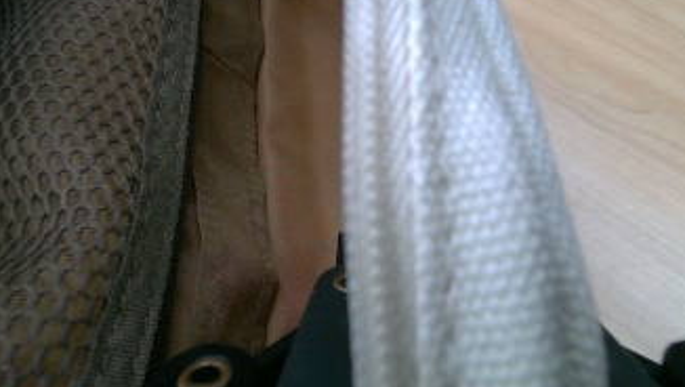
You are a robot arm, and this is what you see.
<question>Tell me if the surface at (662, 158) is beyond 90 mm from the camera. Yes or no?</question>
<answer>yes</answer>
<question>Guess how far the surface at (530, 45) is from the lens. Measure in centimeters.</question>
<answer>approx. 24.3 cm</answer>
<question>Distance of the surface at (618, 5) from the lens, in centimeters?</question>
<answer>approx. 23.9 cm</answer>
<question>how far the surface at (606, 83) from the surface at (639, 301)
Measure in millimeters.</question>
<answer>approx. 110 mm</answer>
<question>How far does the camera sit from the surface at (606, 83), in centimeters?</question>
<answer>approx. 22.1 cm</answer>
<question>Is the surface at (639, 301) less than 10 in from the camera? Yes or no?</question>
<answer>yes</answer>
